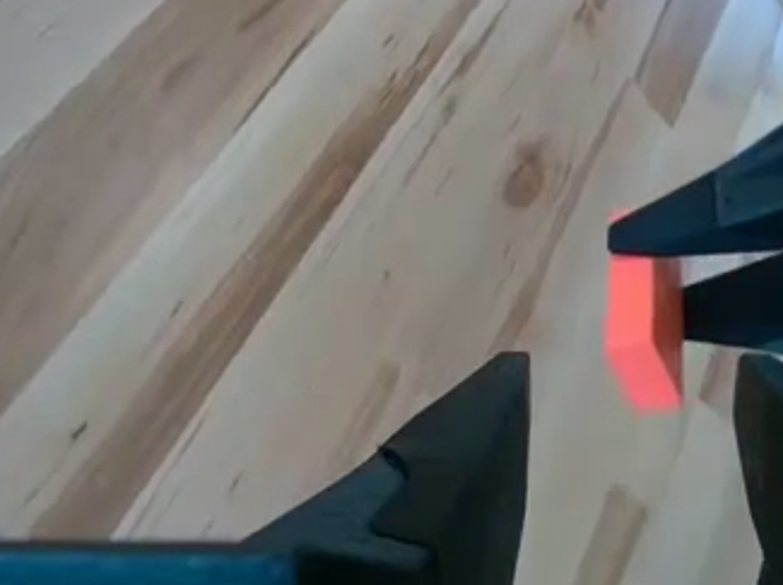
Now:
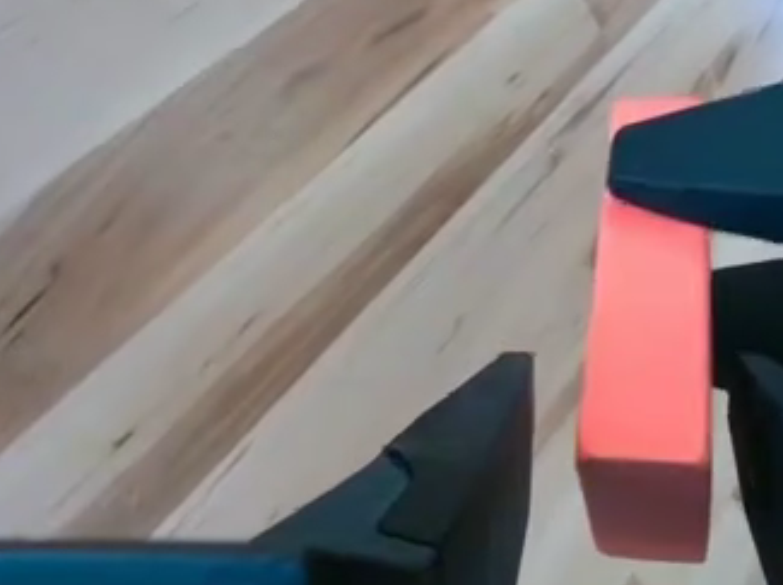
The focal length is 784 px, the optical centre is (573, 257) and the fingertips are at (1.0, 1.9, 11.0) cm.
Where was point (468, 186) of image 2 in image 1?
[367, 147]
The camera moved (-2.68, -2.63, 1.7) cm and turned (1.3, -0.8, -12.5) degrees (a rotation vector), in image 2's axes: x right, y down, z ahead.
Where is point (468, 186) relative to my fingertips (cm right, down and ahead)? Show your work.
Same point in image 1: (367, 147)
Lens distortion: small
Without the rotation = (367, 147) rotated by (-1.3, 0.8, 12.5) degrees = (406, 125)
Disparity in x = 406 - 468 = -62 px
Pixels from centre = 406 - 573 = -167 px
Depth = (focal length × move right - pixels from centre × move ahead) / disparity = (784 × (-2.68) - (-167) × 1.7) / (-62) = (-2101.12 - (-283.9)) / (-62) = -1817.22 / (-62) = 29.3 cm
Right of the camera = (x - centre x) × depth / focal length = (468 - 573) × 29.3 / 784 = -3.9 cm
Down from the camera = (y - centre y) × depth / focal length = (186 - 257) × 29.3 / 784 = -2.7 cm
Offset = (right, down, depth) - fingertips = (-3.9, -2.7, 29.3) - (1.0, 1.9, 11.0) = (-4.9, -4.6, 18.3) cm
Between the fingers? no
